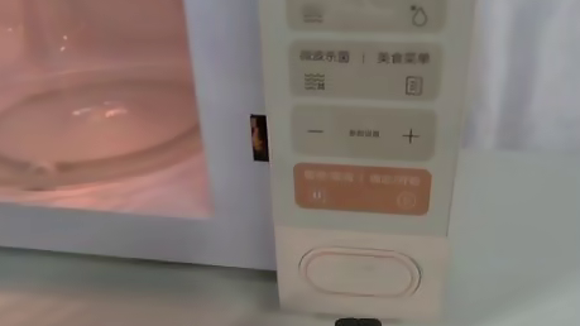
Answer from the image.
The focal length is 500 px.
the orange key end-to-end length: 0.059 metres.
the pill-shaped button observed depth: 0.237 metres.
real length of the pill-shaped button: 0.057 metres.
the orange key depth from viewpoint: 0.216 metres.
